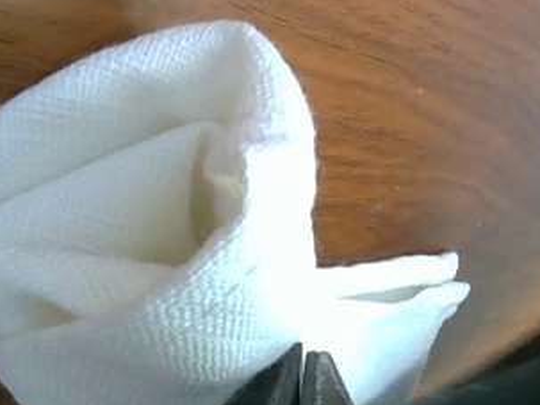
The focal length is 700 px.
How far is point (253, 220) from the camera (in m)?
0.096
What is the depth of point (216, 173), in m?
0.099
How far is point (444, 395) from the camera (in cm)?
20.5
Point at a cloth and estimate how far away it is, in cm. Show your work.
Pixel: (120, 222)
Opposite edges: (15, 396), (315, 163)
Apparent size = √((315 − 15)² + (396 − 163)²) = 380 px
Actual size ≈ 5.7 cm
Depth = focal length × actual size ÷ apparent size = 700 × 5.7 ÷ 380 = 10.5 cm
